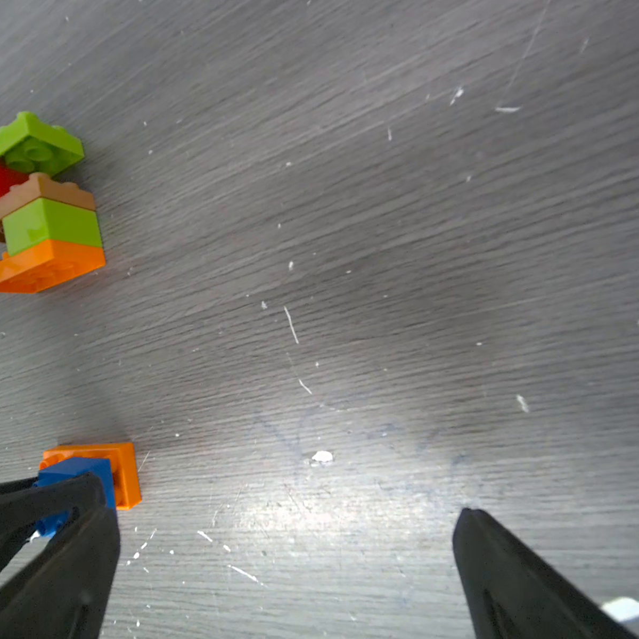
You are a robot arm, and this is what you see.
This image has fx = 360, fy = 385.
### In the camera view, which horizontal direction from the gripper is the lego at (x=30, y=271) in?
Left

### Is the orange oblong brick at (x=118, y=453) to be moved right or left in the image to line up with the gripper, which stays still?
Right

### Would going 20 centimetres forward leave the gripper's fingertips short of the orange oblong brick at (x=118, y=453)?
No

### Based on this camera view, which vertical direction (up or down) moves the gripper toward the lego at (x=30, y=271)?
Up

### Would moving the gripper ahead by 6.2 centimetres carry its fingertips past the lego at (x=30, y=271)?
No

